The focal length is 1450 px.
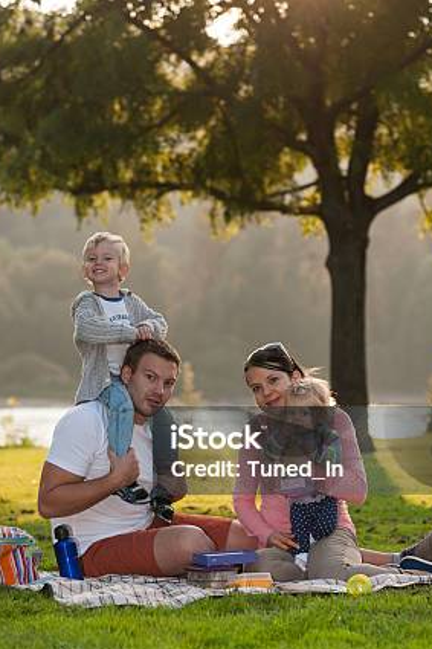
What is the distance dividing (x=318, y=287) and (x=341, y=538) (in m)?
69.9

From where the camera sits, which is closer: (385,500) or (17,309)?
(385,500)

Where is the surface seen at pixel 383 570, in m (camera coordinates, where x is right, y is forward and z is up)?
(0.89, 7.72, -1.30)

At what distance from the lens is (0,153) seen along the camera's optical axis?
20410 millimetres

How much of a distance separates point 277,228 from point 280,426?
7117cm

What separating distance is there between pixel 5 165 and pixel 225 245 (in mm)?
59725

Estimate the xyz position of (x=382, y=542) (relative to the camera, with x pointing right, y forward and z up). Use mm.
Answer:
(1173, 10254, -1539)

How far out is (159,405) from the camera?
7.77 meters

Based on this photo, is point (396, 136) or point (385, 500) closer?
point (385, 500)

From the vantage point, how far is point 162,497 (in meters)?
7.76

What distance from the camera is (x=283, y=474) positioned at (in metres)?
7.86

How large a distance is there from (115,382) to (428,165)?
13366 mm

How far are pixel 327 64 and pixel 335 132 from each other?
1.30 m

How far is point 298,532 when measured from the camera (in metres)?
7.86

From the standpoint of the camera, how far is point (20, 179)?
66.2 ft

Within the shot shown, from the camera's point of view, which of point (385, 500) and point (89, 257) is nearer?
point (89, 257)

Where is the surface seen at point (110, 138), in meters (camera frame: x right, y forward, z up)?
(-1.46, 20.08, 2.58)

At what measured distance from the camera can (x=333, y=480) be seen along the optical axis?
25.6 ft

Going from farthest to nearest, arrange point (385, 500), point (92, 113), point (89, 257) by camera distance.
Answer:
point (92, 113) > point (385, 500) > point (89, 257)

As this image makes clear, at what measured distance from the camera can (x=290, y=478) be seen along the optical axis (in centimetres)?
784

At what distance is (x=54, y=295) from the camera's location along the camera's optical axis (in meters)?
80.0

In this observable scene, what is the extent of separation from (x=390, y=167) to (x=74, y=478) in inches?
612

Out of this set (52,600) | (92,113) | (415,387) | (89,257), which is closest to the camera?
(52,600)
